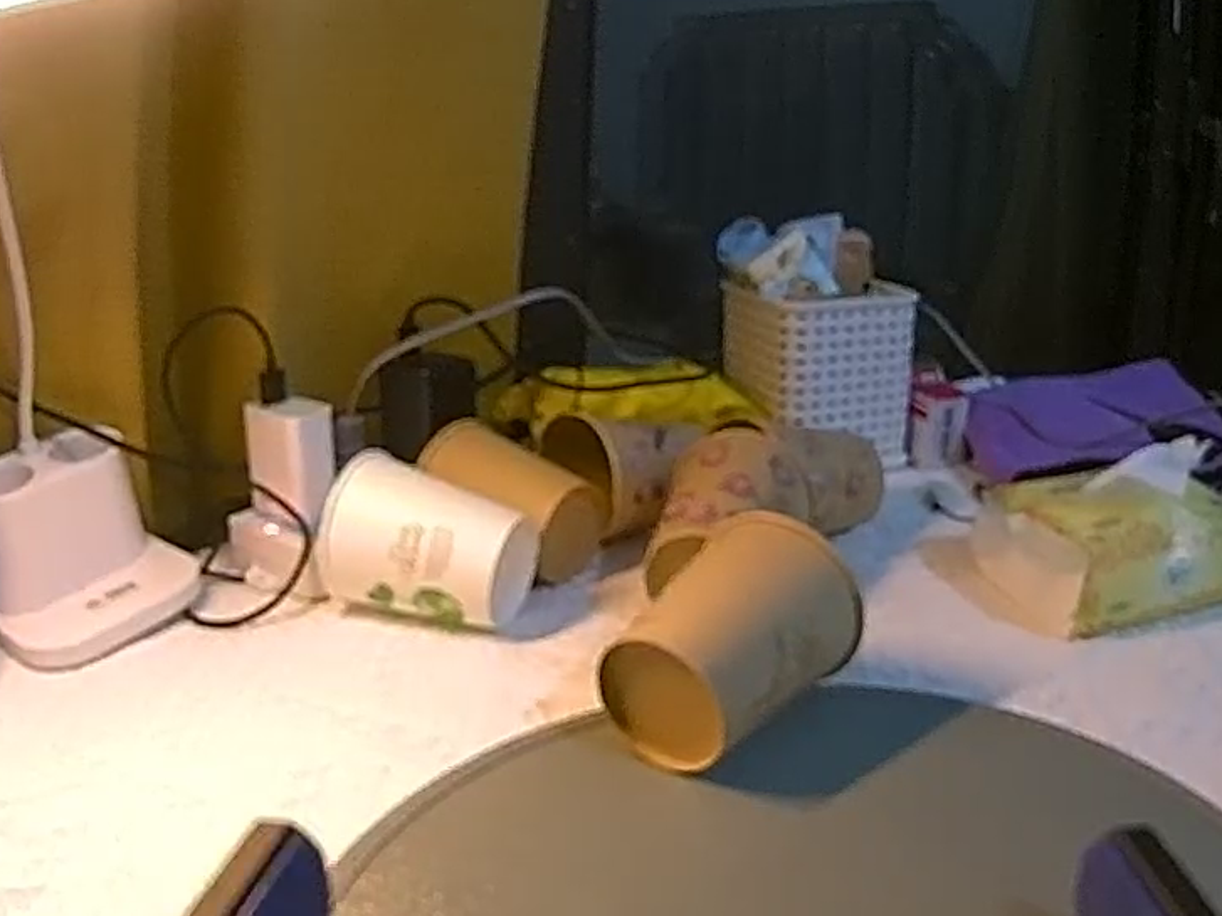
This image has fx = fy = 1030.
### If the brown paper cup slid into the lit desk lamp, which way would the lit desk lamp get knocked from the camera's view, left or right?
left

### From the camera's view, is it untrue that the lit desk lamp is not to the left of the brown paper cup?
yes

